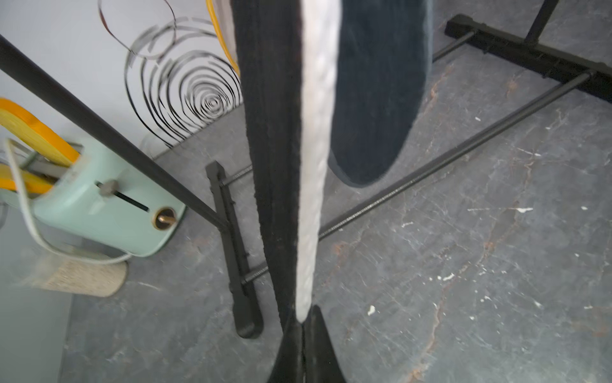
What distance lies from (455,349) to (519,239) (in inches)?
5.68

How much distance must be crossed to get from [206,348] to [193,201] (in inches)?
7.50

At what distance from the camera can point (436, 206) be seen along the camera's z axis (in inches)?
11.68

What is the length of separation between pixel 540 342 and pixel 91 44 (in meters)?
0.78

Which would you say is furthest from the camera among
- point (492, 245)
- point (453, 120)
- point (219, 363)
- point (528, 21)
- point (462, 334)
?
point (528, 21)

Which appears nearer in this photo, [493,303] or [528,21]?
[493,303]

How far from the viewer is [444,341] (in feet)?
0.75

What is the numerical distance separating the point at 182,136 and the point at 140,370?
48.1 centimetres

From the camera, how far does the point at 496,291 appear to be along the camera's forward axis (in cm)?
23.6

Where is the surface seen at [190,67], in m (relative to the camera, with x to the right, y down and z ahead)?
(-0.265, -0.275, 0.497)

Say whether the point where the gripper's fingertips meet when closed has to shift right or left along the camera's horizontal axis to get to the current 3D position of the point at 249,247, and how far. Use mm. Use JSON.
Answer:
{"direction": "left", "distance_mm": 89}

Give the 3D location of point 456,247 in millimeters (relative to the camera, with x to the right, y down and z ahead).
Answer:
(192, 63, 268)

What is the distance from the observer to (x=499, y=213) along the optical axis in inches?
10.68

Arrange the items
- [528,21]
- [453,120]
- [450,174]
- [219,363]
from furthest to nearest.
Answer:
[528,21]
[453,120]
[450,174]
[219,363]

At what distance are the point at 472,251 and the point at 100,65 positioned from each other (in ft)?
2.32

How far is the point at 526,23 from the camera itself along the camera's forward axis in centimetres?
40.7

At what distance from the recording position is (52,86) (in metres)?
0.16

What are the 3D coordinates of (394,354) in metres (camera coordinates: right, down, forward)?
(0.100, 0.166, 0.236)

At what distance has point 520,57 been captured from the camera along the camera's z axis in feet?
1.18

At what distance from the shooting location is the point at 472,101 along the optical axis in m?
0.36

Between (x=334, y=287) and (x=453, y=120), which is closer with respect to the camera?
(x=334, y=287)

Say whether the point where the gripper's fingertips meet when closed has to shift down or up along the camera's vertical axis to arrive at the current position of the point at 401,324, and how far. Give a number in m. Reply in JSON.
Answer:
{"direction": "down", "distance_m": 0.090}

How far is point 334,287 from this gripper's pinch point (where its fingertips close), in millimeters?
205

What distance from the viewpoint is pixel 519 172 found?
287 millimetres

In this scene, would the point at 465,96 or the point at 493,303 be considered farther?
the point at 465,96

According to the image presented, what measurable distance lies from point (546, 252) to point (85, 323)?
68.2cm

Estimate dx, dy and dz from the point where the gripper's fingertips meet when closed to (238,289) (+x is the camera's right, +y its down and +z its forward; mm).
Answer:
(-91, 73, 200)
